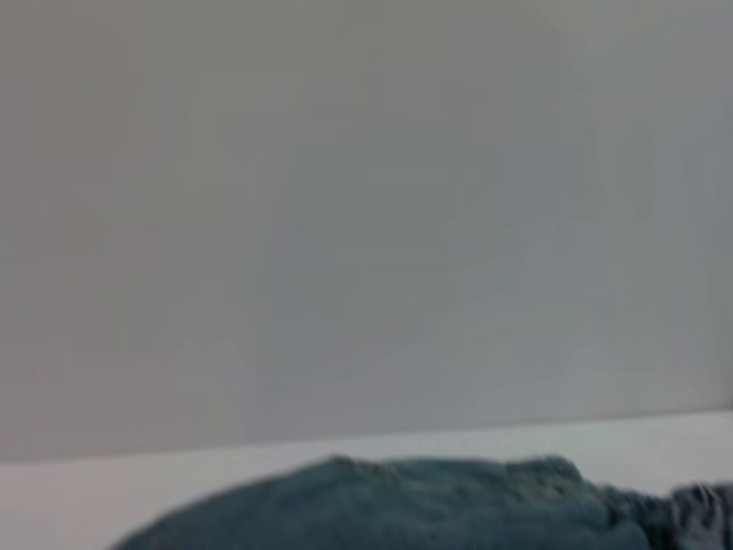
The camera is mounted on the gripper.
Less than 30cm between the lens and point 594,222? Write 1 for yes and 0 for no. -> 0
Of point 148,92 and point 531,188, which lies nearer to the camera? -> point 148,92
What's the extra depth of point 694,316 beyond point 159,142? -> 27.4cm
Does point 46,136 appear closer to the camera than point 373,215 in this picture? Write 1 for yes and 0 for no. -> 1
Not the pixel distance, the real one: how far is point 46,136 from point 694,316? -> 58.6cm
